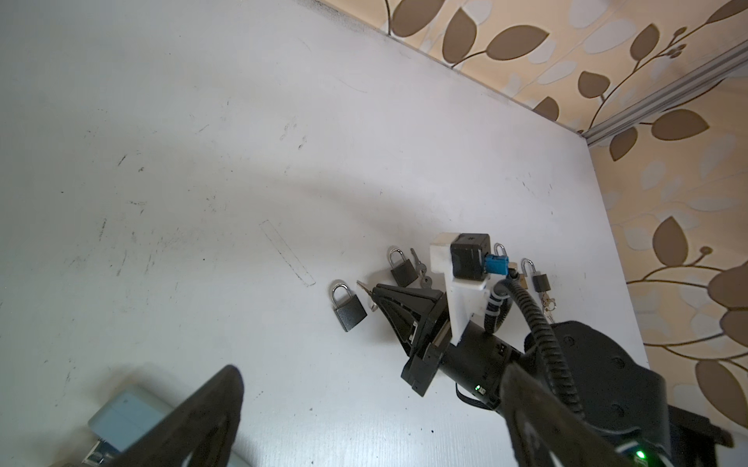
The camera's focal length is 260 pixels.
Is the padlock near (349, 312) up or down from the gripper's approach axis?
Down

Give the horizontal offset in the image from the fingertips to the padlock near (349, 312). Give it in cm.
2.6 cm left

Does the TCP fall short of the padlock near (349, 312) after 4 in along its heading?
Yes

